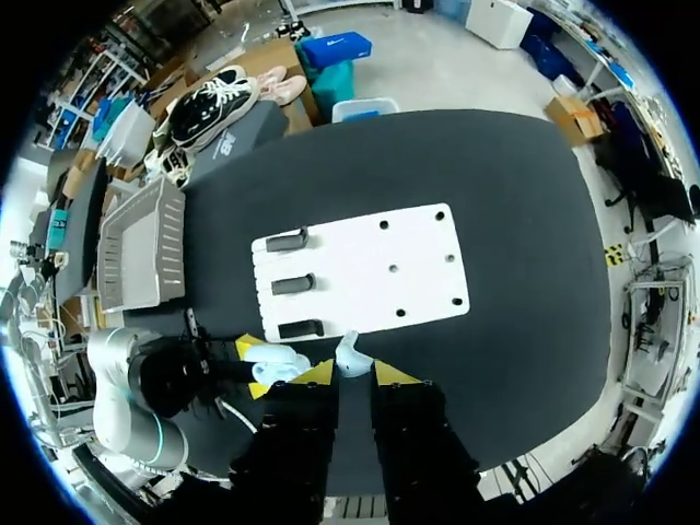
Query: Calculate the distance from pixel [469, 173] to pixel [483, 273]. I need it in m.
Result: 0.159 m
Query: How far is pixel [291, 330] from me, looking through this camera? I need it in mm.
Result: 292 mm
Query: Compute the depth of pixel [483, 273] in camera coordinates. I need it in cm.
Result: 29.8 cm
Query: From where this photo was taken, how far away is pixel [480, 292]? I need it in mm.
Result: 298 mm
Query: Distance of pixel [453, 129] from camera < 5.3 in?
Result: nope
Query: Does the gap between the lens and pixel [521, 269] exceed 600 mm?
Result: nope
